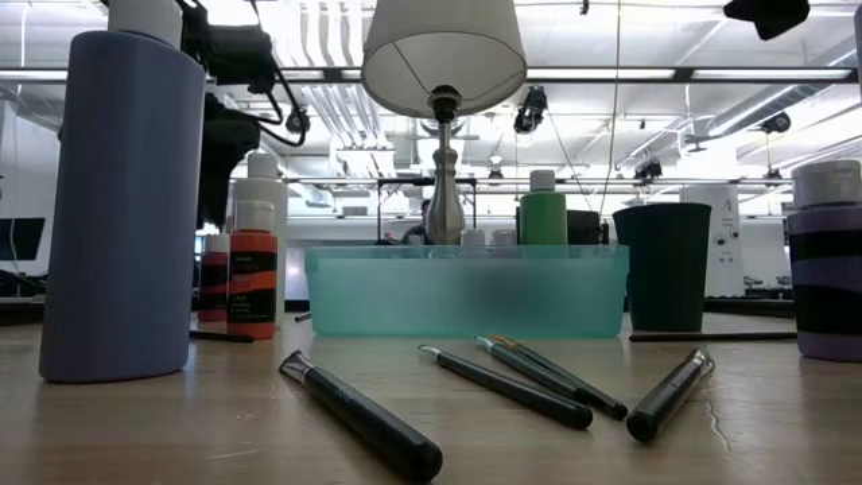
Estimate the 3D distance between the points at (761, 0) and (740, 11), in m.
0.03
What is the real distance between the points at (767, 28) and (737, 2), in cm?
8.8
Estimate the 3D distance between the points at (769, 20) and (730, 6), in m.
0.05
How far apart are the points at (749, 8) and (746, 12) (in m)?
0.005
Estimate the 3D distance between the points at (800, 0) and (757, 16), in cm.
6.6
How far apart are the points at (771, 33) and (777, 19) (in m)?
0.04
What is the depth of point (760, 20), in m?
0.42
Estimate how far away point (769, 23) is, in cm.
43.0
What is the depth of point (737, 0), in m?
0.41
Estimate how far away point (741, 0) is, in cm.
41.4
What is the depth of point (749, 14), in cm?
41.4
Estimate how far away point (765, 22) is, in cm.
42.7
